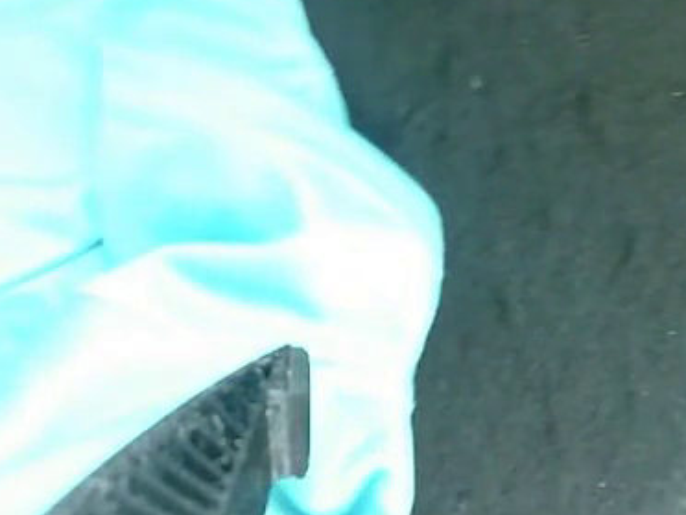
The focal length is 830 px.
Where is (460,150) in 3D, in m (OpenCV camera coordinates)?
(0.033, -0.030, 0.233)

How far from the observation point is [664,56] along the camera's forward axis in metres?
0.224

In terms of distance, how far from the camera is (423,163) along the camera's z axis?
234mm

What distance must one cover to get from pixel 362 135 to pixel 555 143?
5.4 cm

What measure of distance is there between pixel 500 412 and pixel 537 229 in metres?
0.054

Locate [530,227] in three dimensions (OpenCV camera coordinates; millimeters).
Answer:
(53, -8, 234)

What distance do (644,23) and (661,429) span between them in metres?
0.114

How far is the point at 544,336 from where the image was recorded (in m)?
0.238

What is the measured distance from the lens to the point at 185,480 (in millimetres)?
104

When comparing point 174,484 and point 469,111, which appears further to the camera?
point 469,111

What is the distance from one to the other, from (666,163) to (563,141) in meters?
0.029

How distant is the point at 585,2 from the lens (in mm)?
225

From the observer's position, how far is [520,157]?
232 millimetres

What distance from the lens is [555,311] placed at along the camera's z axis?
23.6cm

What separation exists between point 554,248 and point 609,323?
27 millimetres

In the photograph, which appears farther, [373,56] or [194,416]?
[373,56]

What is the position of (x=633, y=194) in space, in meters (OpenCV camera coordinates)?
(0.081, -0.017, 0.230)

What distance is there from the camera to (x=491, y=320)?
0.239m

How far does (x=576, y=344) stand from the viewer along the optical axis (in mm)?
237

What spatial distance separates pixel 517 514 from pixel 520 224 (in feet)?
0.282
